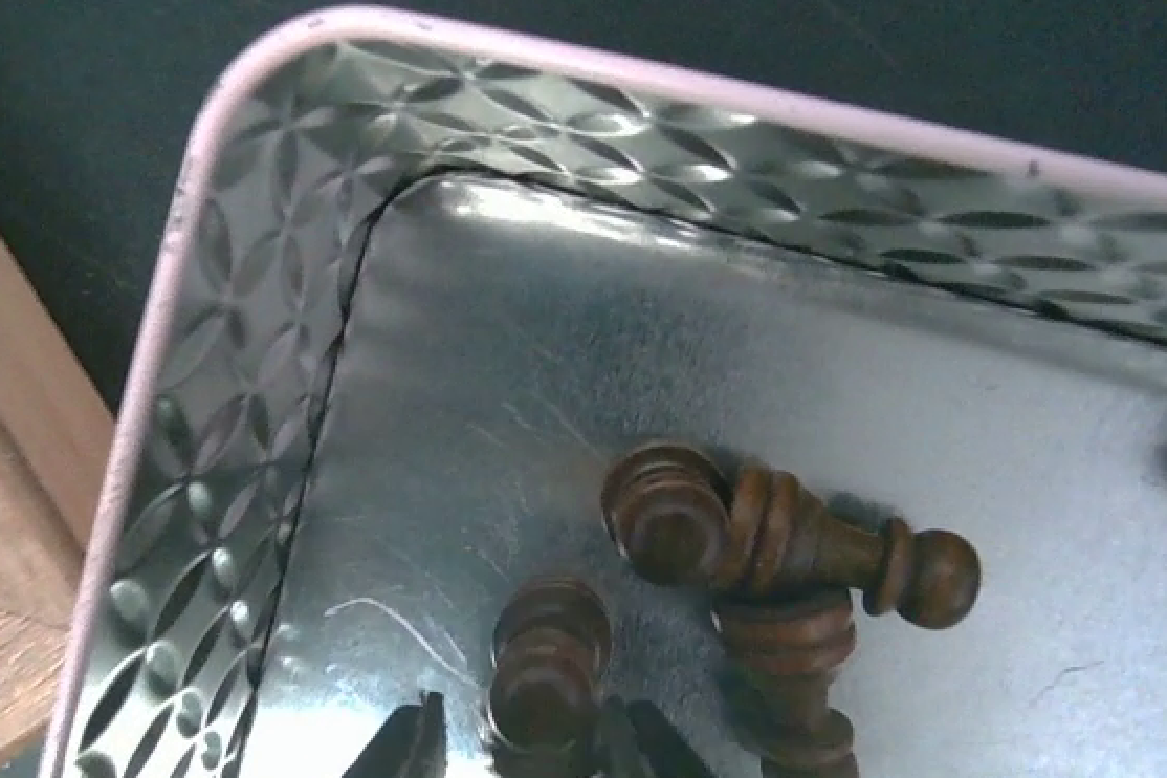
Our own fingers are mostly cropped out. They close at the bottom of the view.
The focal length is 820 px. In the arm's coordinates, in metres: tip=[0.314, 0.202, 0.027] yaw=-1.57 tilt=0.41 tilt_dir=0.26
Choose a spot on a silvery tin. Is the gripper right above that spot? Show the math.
Silvery tin: pixel (239, 481)
Where the gripper would land: (524, 745)
Gap right in the image ≈ -0.031 m
Gap up in the image ≈ 0.032 m
Image right, in the arm's axes = (cos(yaw), sin(yaw)) = (cos(-1.57), sin(-1.57)) = (0.001, -1.000)
Image up, in the arm's axes = (-sin(yaw), cos(yaw)) = (1.000, 0.001)
Move = gap right × image right + gap up × image up = -0.031 × (0.001, -1.000) + 0.032 × (1.000, 0.001) = (0.032, 0.031) m
New position = tip + move = (0.314, 0.202) + (0.032, 0.031) = (0.346, 0.233) m
Distance to move = √(0.032² + 0.031²) = 0.045 m
Lined up (within 0.02 m)? 0.045 ≥ 0.02, so no
